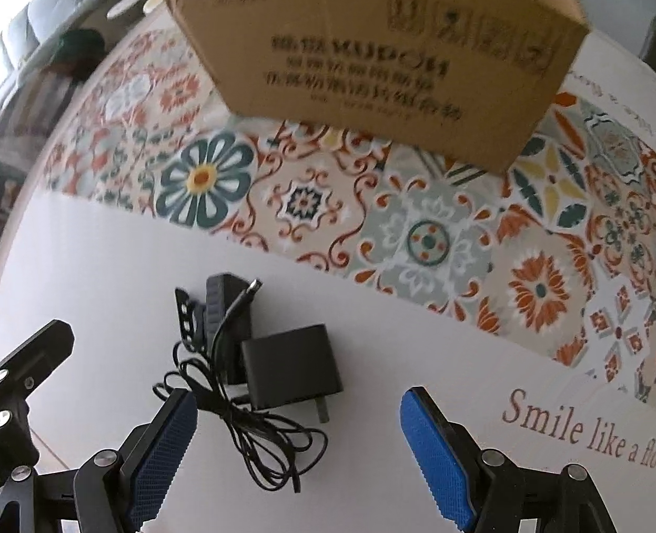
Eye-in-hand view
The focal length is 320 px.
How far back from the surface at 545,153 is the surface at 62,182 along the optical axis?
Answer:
Approximately 0.057 metres.
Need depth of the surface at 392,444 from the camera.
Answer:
Approximately 0.180 metres.
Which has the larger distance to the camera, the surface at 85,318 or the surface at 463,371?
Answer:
The surface at 85,318.
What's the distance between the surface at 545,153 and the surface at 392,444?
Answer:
Approximately 0.262 metres.
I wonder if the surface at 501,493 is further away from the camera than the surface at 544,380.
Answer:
No.
